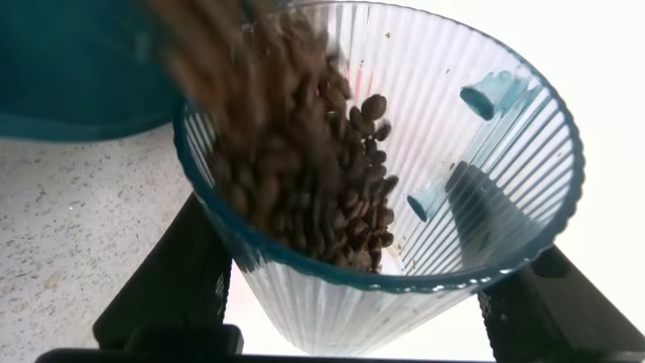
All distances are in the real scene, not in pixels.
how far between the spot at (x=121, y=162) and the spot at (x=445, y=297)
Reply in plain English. approx 21.1cm
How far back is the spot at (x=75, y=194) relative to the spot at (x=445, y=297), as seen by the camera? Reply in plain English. Roughly 12.2cm.
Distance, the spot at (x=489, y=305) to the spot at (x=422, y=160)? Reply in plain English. That's roughly 6.6cm.
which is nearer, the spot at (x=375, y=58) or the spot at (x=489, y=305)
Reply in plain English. the spot at (x=489, y=305)
